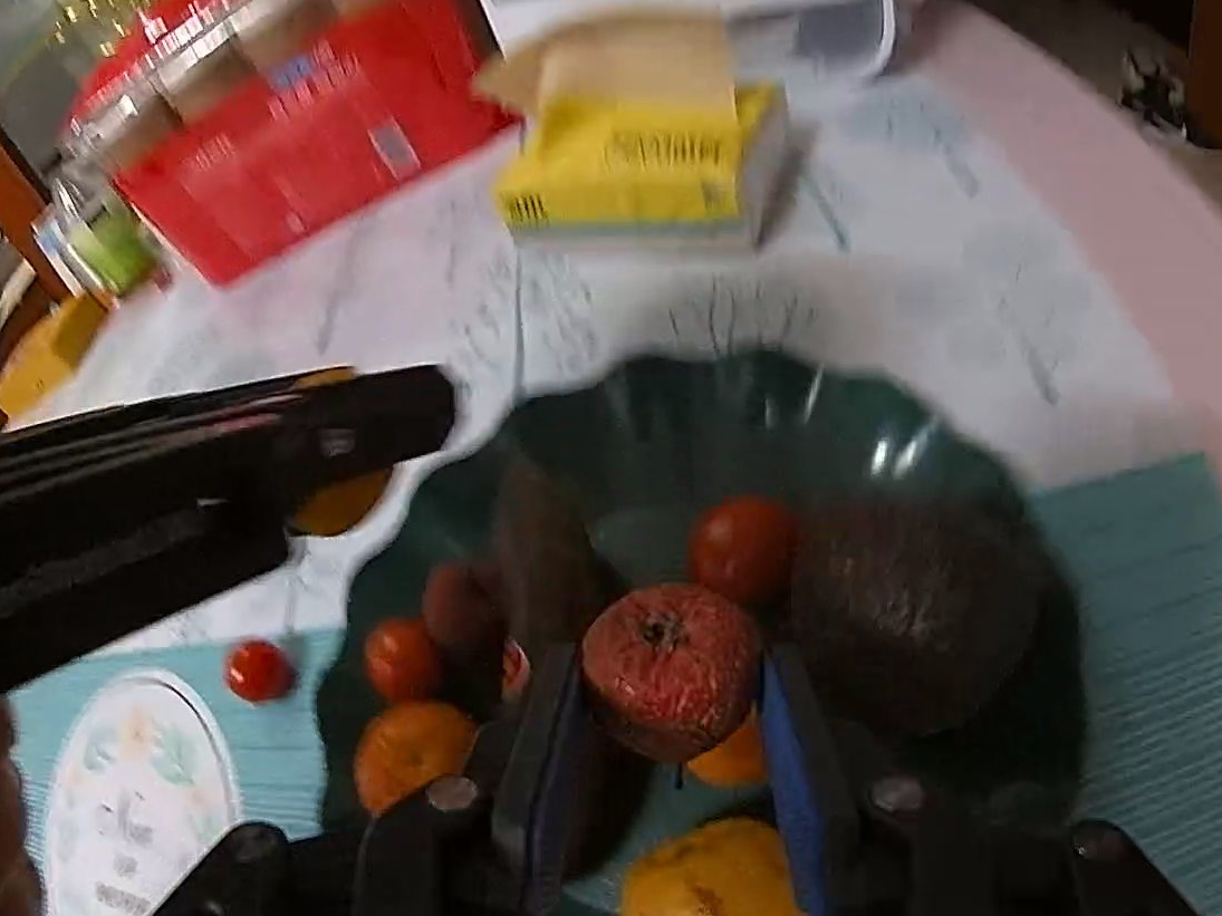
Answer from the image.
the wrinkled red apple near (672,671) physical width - 0.03m
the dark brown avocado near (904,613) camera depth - 0.14m
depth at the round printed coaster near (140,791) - 0.23m
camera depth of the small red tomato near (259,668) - 0.23m
